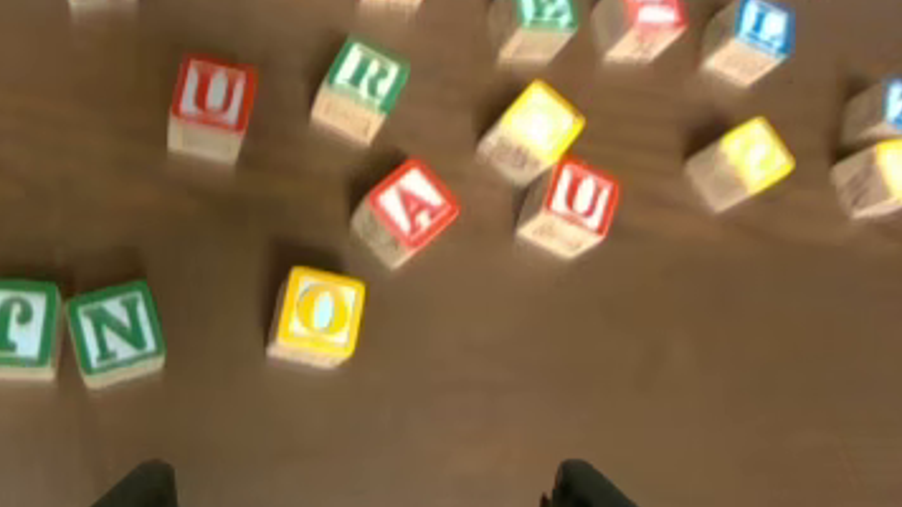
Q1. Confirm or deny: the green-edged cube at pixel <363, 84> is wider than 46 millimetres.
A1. No

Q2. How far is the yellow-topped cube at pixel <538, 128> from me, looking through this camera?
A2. ~360 millimetres

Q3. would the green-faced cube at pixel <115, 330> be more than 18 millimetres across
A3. Yes

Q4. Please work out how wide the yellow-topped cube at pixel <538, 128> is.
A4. ~41 millimetres

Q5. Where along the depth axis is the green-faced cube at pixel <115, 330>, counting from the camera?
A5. ~290 millimetres

